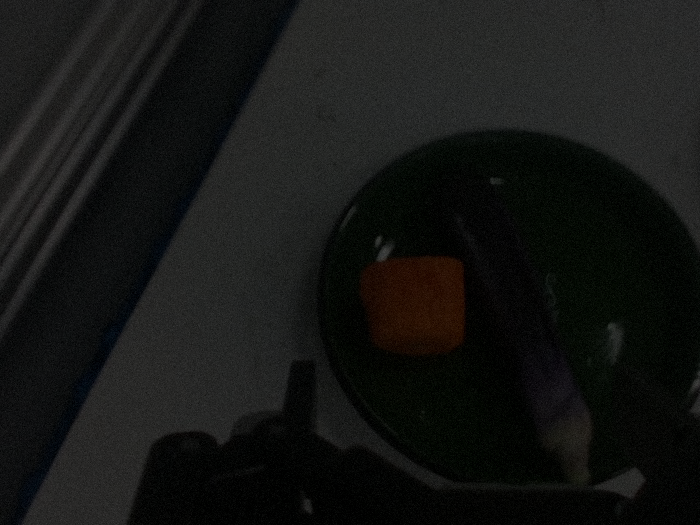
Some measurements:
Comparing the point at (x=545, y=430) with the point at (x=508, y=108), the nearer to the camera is the point at (x=545, y=430).
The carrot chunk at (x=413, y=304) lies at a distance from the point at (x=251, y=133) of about 182 mm.
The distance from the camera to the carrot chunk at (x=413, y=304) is 374 mm.
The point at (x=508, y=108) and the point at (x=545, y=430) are 230 mm apart.
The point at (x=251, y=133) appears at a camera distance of 468 mm.
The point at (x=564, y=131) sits 458 mm from the camera.
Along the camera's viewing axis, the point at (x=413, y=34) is 498 mm out.
